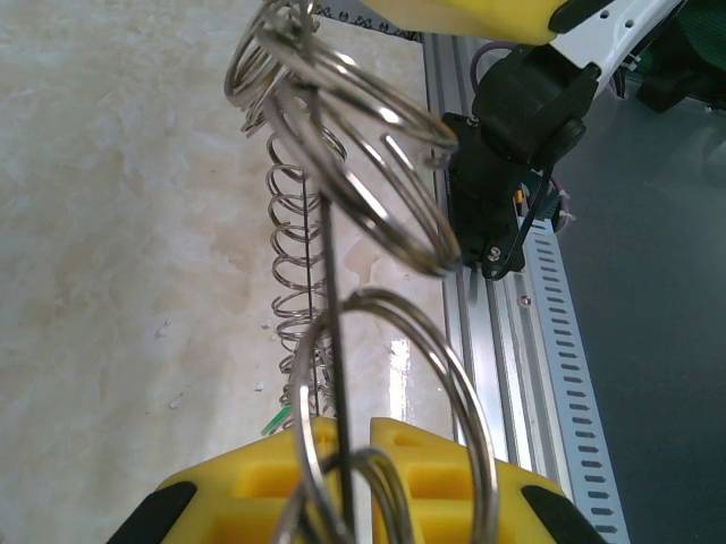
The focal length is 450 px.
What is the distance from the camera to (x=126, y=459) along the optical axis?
26.7cm

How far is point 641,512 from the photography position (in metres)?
0.333

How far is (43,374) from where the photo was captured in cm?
27.9

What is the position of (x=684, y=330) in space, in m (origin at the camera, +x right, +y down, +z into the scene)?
(0.327, 0.054, 0.438)

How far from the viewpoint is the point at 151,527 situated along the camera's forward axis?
54mm

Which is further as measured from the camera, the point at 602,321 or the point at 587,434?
the point at 602,321

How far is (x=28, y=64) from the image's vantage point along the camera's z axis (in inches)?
15.70

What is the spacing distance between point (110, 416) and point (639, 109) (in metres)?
0.739

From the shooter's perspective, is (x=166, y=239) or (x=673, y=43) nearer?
(x=166, y=239)

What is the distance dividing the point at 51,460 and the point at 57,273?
12.7 cm

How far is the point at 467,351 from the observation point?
0.364 metres

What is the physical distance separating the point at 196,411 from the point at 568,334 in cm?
31.7

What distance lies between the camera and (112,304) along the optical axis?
0.311 metres

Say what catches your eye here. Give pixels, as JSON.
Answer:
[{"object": "keyring", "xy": [372, 296]}]

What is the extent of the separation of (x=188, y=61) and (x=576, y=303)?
45.3 cm

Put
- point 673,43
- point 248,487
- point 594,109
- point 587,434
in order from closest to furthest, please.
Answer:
point 248,487, point 587,434, point 594,109, point 673,43

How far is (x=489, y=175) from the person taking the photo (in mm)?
408

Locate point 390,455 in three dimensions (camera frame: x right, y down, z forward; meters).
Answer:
(0.006, 0.029, 0.073)
